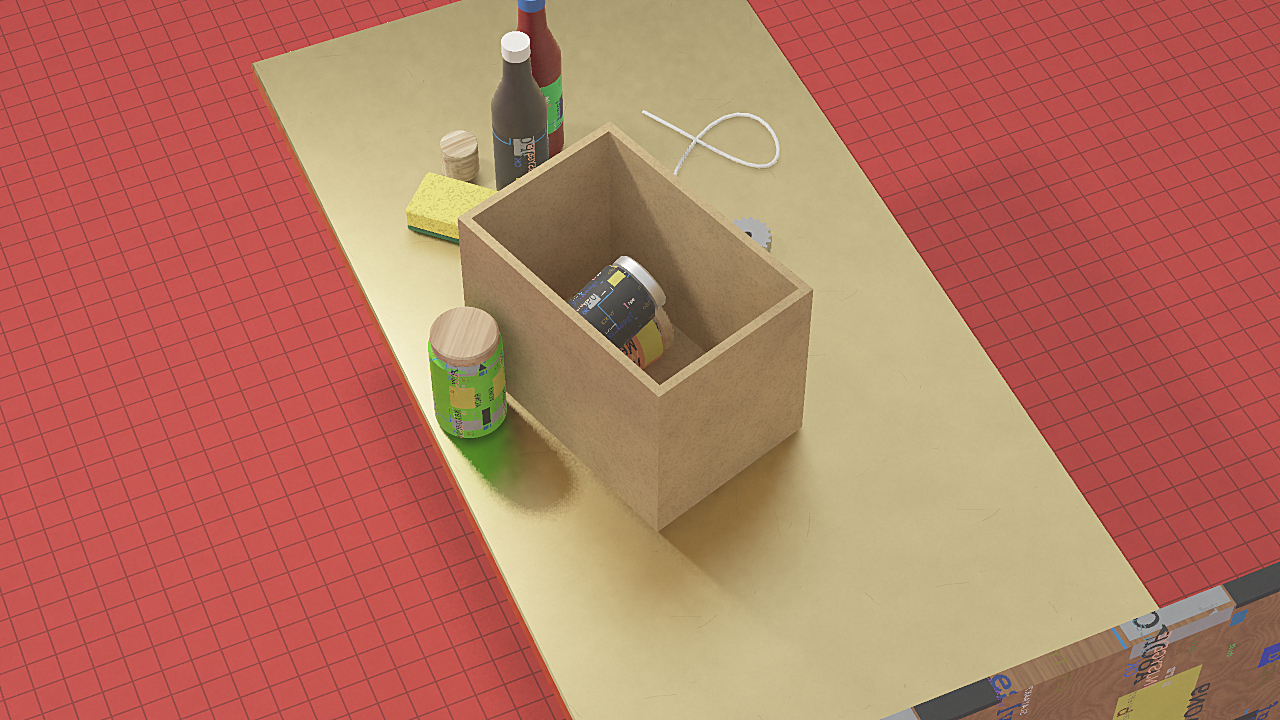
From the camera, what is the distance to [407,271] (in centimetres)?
275.2

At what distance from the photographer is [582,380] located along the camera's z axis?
248.1 cm

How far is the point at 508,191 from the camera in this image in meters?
2.528

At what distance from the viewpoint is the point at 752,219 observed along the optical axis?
2770mm

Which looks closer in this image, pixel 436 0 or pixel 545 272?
pixel 545 272

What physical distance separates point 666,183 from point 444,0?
4.992ft

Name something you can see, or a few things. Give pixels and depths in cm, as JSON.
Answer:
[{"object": "jar", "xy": [467, 372], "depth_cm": 252.0}, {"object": "bottle", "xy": [518, 114], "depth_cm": 269.3}]

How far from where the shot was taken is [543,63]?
2743 mm

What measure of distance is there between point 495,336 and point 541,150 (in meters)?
0.304

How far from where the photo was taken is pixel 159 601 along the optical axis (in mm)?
3275

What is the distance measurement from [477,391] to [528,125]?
326 mm

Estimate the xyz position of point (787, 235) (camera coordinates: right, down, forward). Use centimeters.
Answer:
(16.2, -13.7, 278.4)

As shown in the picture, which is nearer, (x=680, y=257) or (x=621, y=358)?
(x=621, y=358)

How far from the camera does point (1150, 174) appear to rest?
3.744 metres

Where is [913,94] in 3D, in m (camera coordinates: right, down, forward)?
(0.415, -0.403, 3.848)

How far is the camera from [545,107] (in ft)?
8.902

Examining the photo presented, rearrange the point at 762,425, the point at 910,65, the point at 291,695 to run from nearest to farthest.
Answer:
the point at 762,425 → the point at 291,695 → the point at 910,65

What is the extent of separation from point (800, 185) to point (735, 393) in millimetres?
436
